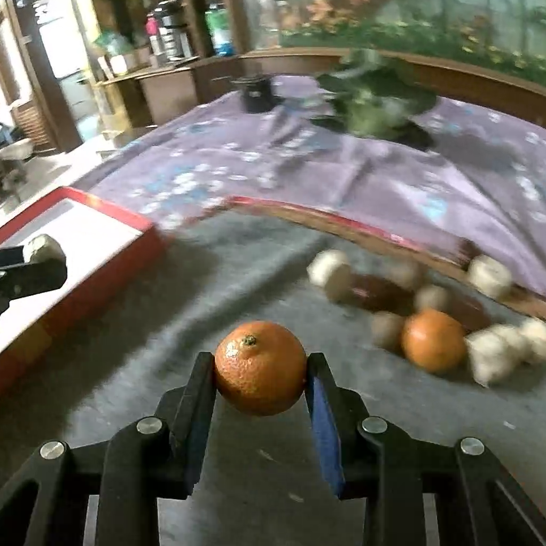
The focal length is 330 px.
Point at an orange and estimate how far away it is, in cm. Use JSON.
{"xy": [260, 368], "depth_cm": 10.2}
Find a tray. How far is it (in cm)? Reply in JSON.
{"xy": [124, 221], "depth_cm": 30.3}
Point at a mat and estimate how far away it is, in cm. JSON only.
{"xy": [199, 328], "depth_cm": 21.1}
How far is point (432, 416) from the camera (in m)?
0.146
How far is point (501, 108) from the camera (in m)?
0.810
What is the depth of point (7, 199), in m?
2.613
